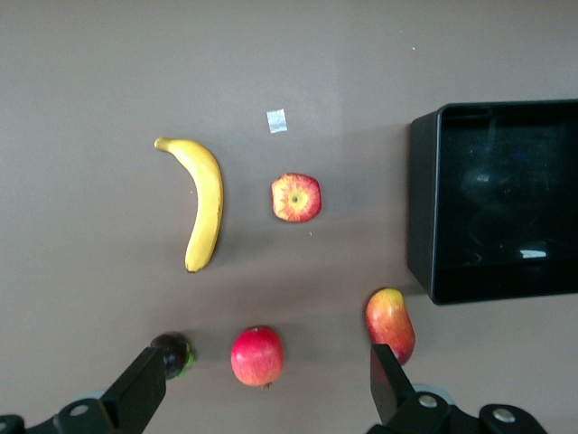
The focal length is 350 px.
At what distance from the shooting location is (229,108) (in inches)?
19.09

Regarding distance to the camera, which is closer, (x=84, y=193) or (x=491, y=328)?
(x=84, y=193)

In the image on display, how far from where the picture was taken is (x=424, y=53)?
1.598 feet

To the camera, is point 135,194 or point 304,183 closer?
point 304,183

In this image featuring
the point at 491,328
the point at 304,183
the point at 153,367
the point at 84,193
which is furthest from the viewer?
the point at 491,328

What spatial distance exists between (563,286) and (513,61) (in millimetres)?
317

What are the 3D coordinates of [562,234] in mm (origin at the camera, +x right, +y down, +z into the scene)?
(420, 21, 538)

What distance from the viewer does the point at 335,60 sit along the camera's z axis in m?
0.482

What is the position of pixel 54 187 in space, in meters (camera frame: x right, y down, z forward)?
(-0.333, -0.047, 0.488)

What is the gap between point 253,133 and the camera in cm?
49.2

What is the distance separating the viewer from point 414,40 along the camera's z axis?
1.587ft

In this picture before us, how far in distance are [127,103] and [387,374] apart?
19.21 inches

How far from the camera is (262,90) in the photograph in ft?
1.586

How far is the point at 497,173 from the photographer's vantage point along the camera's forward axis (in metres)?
0.518

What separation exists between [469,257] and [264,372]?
0.351 m

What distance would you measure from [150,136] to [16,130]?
0.588ft

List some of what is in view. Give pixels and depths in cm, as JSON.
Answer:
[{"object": "apple", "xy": [296, 196], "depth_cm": 44.8}, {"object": "banana", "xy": [203, 204], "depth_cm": 46.5}, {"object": "box", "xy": [424, 198], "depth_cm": 44.5}]

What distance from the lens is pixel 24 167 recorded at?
1.579 ft
